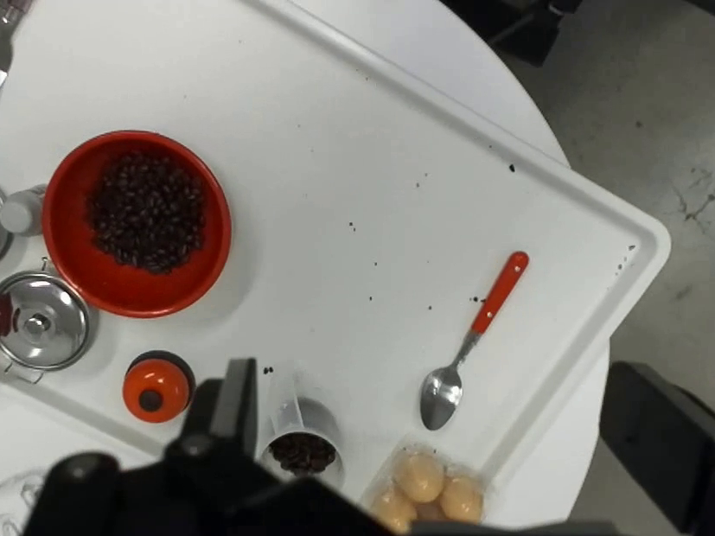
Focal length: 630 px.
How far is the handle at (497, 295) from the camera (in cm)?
59.6
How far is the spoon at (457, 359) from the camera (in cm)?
62.7
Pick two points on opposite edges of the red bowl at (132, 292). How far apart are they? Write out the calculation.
True size ≈ 16.4 cm
Opposite edges: (68, 155), (205, 292)
Apparent size = √((205 - 68)² + (292 - 155)²) = 194 px
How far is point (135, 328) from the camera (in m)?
0.64
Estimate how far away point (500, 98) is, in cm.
56.6
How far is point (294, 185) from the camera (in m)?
0.59
